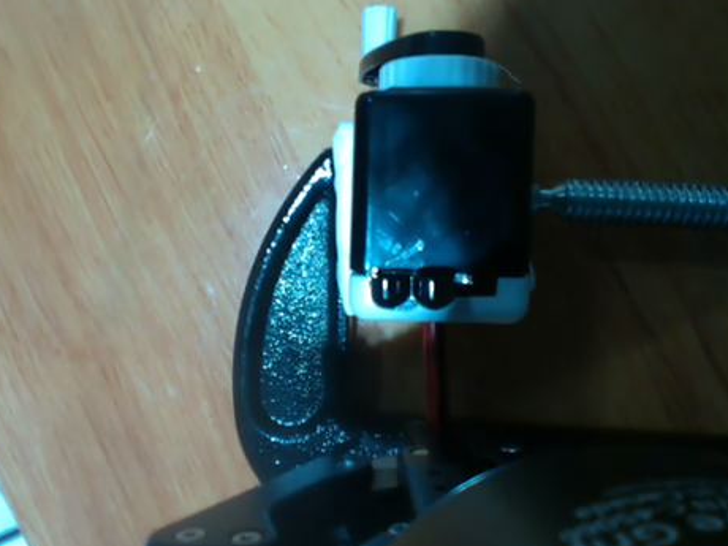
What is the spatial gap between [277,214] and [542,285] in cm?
9.8

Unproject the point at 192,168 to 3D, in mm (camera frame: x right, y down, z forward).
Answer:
(-63, -39, 260)

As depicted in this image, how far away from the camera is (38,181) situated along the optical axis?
263 millimetres

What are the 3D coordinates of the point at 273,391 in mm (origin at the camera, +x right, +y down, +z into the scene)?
(-32, 42, 253)

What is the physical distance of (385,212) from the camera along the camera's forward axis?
0.578ft

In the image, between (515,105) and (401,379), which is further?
(401,379)

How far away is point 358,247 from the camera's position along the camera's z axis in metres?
0.178

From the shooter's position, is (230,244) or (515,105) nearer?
(515,105)

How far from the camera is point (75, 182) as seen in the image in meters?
0.262

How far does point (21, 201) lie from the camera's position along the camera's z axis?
10.39 inches

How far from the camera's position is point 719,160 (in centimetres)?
25.4

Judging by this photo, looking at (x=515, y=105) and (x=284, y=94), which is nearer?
(x=515, y=105)

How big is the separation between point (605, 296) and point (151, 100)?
178mm

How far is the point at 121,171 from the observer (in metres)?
0.261

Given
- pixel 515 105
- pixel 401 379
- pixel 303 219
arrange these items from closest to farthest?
pixel 515 105
pixel 303 219
pixel 401 379

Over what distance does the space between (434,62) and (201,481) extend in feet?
0.589

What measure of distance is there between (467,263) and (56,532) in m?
0.207

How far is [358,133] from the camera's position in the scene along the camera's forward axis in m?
0.178

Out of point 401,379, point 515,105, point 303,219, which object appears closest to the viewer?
point 515,105

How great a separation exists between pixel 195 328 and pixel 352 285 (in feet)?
0.352

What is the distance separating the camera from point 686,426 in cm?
26.4

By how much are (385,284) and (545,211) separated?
10.6 cm

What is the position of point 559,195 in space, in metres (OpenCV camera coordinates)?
(0.063, -0.025, 0.238)
